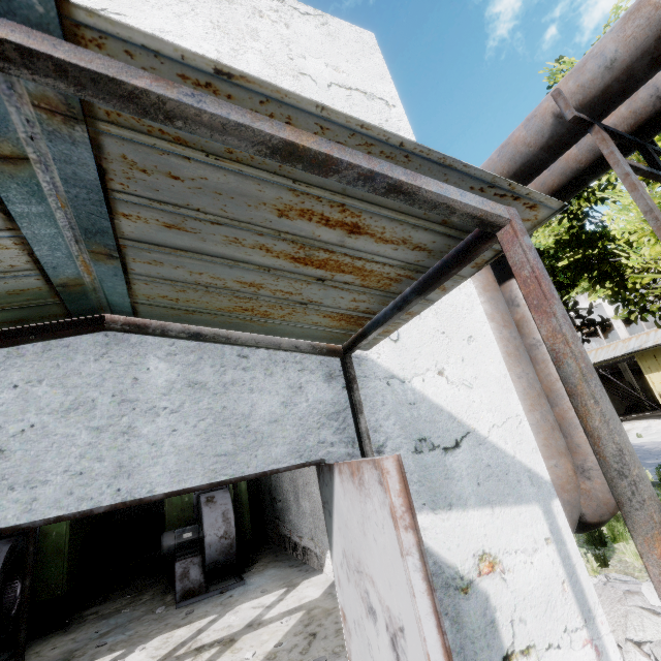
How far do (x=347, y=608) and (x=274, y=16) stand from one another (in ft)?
19.2

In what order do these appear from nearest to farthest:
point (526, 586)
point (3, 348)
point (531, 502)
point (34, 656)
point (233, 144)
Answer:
point (233, 144)
point (3, 348)
point (526, 586)
point (531, 502)
point (34, 656)

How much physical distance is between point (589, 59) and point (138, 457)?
4808 millimetres

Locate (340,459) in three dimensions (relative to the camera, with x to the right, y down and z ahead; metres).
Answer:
(0.06, 0.85, 2.18)

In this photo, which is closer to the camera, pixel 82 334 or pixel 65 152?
pixel 65 152

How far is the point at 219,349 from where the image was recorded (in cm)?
216

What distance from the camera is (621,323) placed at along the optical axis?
20.8 metres

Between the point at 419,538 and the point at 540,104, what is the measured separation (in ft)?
14.2

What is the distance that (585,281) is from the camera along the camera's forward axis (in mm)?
8203

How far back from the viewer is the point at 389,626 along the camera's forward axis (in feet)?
3.73

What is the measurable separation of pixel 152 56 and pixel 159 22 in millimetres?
3614

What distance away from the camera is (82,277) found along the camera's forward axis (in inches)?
59.9

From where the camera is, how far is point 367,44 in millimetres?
4734

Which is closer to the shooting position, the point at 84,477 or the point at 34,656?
the point at 84,477

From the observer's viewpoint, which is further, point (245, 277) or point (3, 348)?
point (3, 348)

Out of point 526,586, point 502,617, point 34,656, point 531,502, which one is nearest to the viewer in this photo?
point 502,617

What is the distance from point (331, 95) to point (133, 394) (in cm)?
384

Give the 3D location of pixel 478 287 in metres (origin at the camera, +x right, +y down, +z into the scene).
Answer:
(1.93, -0.56, 4.30)

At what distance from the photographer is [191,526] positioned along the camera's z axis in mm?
7621

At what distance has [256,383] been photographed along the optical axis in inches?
85.0

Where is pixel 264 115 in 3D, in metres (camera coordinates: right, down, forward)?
(-0.18, -0.58, 0.89)

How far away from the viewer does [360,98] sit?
13.4 feet

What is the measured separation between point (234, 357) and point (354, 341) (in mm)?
798
